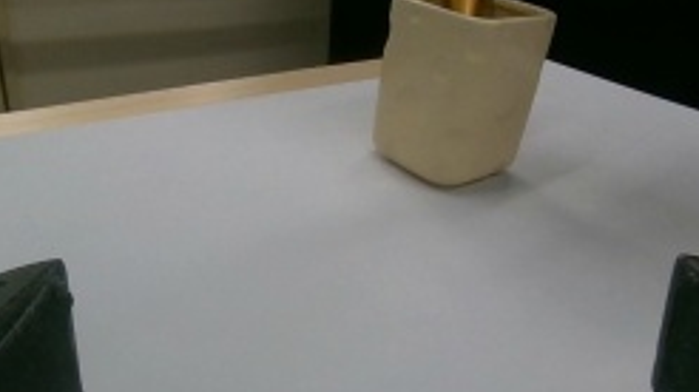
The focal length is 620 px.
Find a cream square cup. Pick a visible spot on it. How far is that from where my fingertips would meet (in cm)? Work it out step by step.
Where the fingertips would meet: at (357, 283), depth ≈ 11.4 cm
Cream square cup: at (464, 61), depth ≈ 35.4 cm
Ahead = object depth − fingertip depth = 35.4 − 11.4 = 24.0 cm
Right of the fingertips ≈ 8.2 cm
Down from the fingertips ≈ -11.2 cm
Distance = √(ahead² + right² + down²) = √(24.0² + 8.2² + (-11.2)²) = 27.7 cm
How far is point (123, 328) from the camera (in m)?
0.263
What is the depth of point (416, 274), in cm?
31.7
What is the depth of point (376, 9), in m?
1.386
